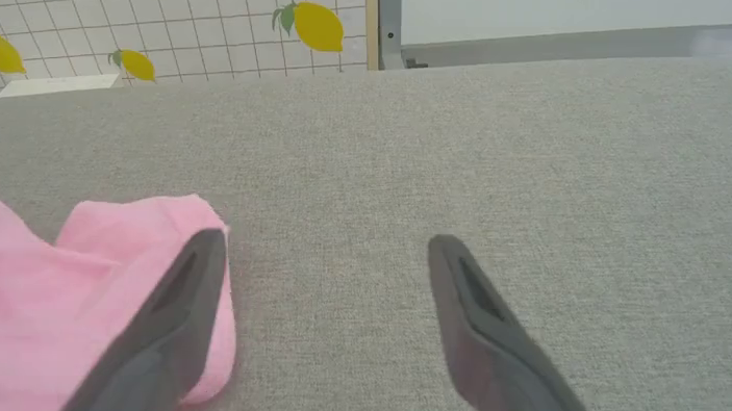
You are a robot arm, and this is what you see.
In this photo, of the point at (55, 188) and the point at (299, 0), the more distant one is the point at (299, 0).
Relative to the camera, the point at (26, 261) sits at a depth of 8.2in.
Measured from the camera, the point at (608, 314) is 8.7in away.
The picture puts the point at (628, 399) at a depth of 7.6in.
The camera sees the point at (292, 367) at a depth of 7.9in.
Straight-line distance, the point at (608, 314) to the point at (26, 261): 9.7in.
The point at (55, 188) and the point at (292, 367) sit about 7.6in from each other.
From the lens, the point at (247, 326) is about 8.4in away.
